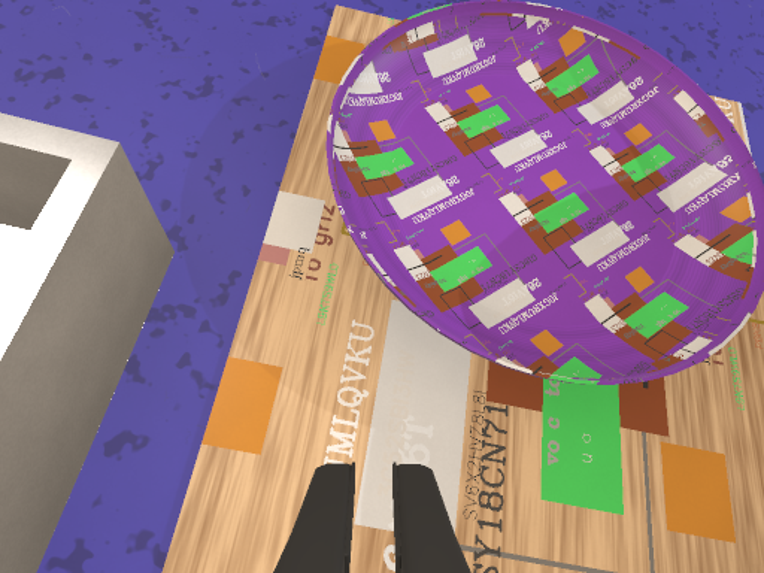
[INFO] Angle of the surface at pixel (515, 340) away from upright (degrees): 63
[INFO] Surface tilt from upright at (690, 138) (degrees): 58
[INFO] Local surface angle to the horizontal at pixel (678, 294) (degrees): 24
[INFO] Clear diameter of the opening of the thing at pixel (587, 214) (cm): 17
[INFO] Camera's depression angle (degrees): 65
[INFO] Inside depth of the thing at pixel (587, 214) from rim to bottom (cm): 2
